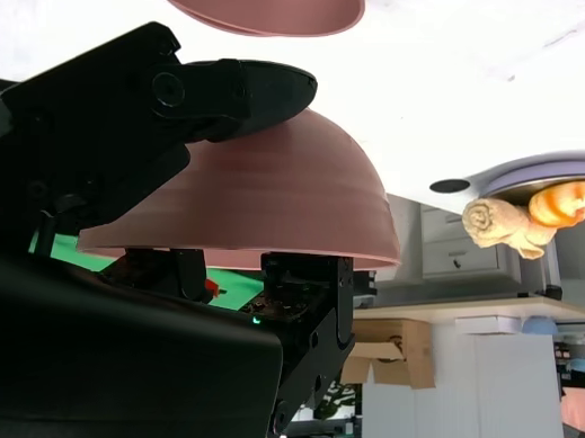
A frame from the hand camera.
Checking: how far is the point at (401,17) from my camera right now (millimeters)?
347mm
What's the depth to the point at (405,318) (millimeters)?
1865mm
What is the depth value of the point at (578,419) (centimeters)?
177.6cm
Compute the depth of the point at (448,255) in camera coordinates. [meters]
1.719m
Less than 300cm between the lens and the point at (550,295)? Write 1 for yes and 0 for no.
1
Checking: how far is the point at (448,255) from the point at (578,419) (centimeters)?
89.1cm
